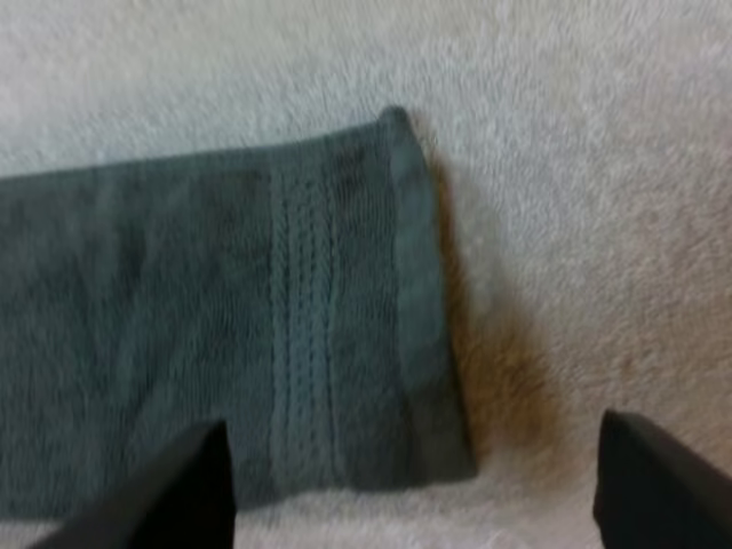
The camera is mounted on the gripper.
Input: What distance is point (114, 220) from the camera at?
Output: Close to 279 mm.
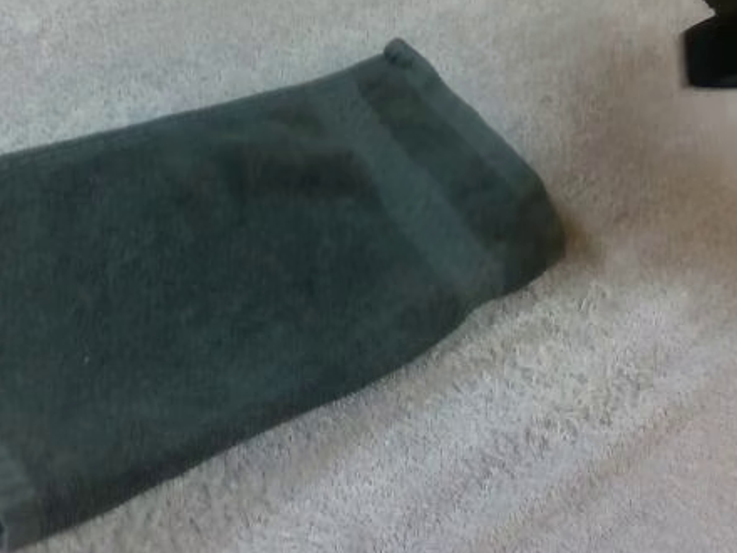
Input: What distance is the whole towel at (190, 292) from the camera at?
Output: Close to 395 mm.
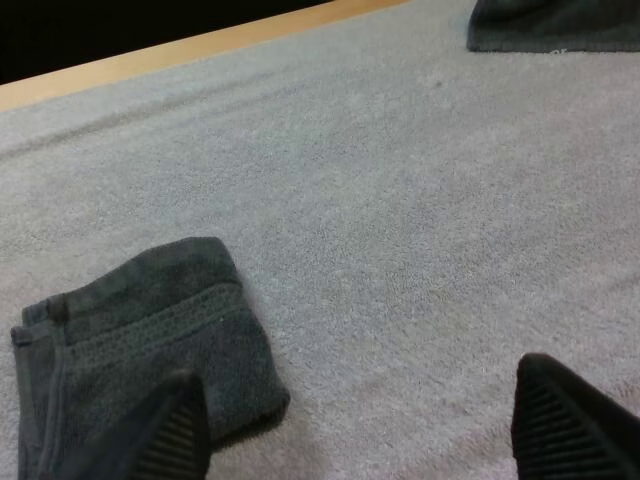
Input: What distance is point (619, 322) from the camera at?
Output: Close to 361 mm.
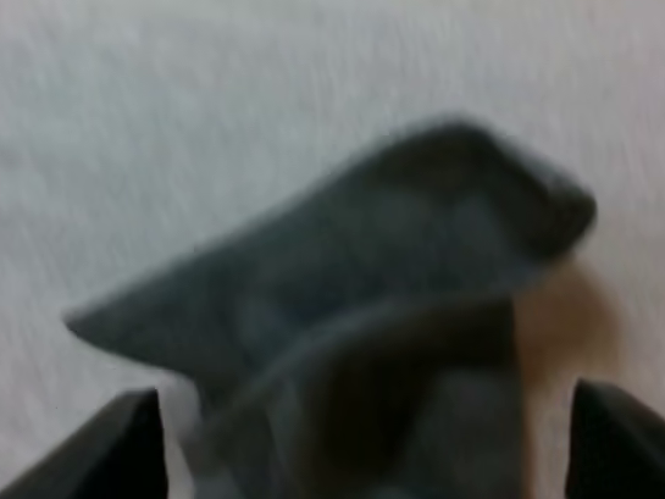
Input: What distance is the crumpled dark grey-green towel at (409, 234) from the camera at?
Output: Close to 346 mm.
